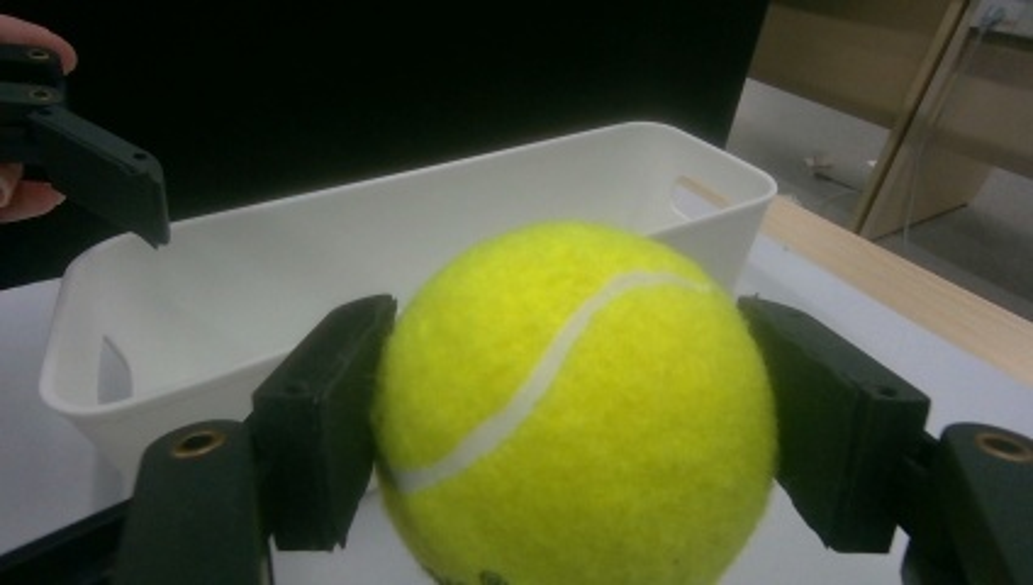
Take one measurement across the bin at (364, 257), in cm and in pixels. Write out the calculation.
True size ≈ 28.0 cm
Opposite edges: (39, 392), (736, 158)
Size in the image = √((736 − 39)² + (392 − 158)²) = 735 px
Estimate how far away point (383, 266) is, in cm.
26.4
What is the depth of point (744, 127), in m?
2.285
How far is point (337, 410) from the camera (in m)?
0.060
